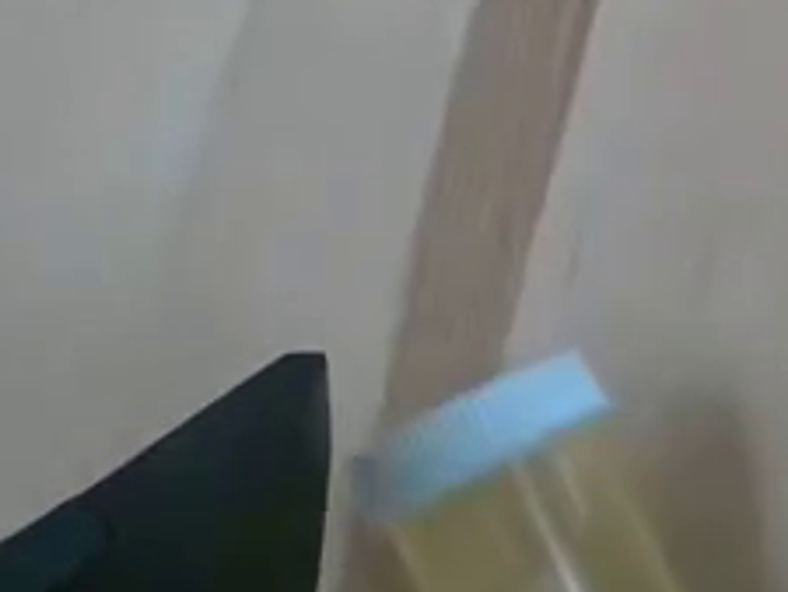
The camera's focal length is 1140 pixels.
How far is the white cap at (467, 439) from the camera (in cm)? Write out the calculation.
Real span ~ 2.8 cm
Edge pixels: (358, 494), (590, 378)
Apparent span = sqrt((590 - 358)**2 + (494 - 378)**2) = 259 px
Depth = focal length * real span / apparent span = 1140 * 2.8 / 259 = 12.3 cm
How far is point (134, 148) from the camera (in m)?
0.140
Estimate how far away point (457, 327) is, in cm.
13.2
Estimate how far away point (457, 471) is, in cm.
12.1
